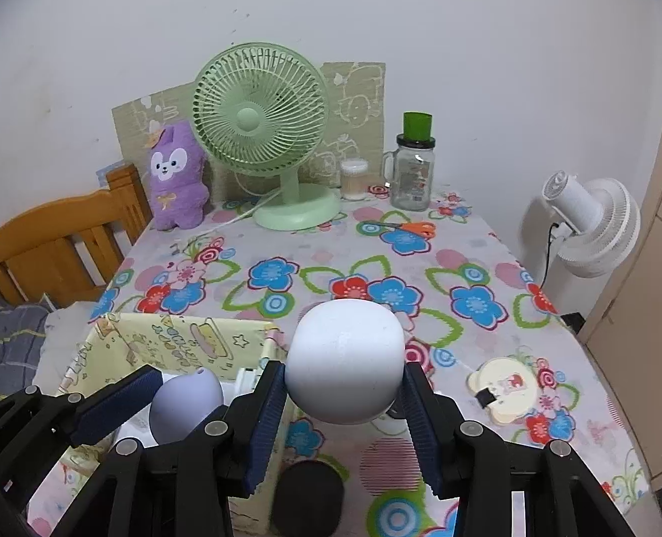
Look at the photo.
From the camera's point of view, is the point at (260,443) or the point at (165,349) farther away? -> The point at (165,349).
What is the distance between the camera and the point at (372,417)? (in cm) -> About 10.4 cm.
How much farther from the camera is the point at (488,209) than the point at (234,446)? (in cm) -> About 68.0 cm.
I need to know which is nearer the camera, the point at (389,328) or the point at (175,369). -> The point at (389,328).
